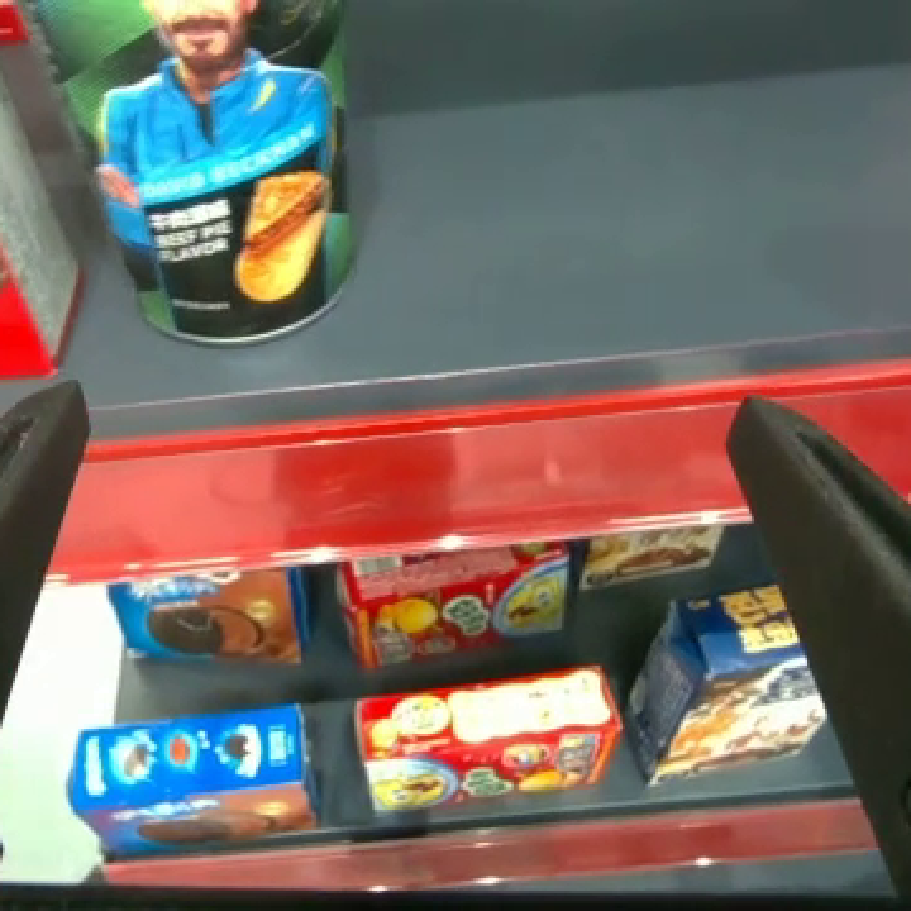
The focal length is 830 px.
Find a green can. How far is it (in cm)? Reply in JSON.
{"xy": [203, 89], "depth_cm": 18.1}
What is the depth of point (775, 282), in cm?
22.7
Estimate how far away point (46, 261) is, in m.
0.229
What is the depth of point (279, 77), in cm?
18.2
